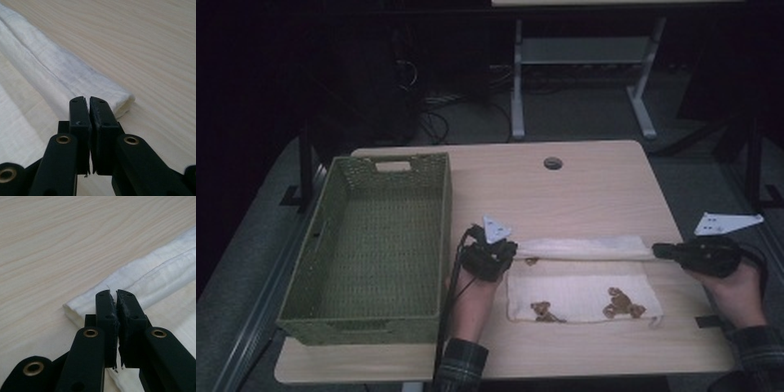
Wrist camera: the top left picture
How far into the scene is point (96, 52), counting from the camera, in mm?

231 mm.

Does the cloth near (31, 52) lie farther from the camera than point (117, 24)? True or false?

False.

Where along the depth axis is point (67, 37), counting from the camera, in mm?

245 mm.

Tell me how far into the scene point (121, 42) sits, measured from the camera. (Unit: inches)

9.7 in.

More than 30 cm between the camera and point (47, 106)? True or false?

False.

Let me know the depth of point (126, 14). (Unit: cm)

28.7 cm.

